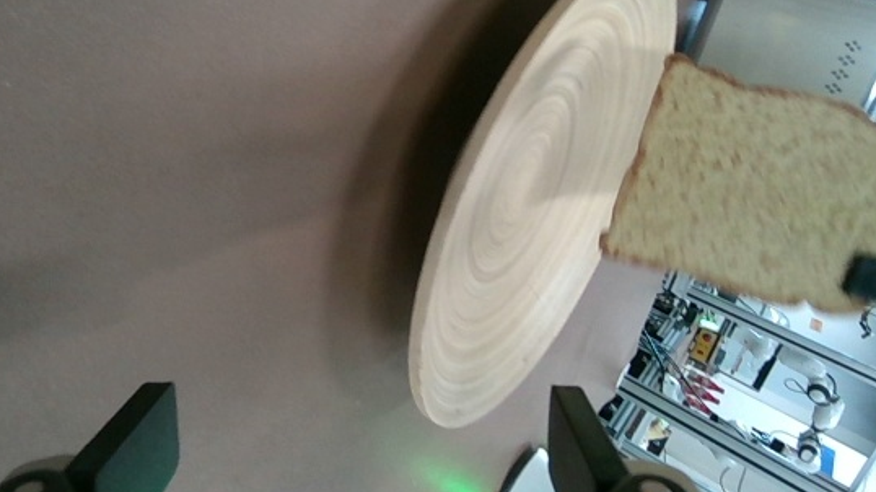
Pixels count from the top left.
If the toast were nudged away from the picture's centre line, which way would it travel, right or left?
Right
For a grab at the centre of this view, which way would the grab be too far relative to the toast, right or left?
Left
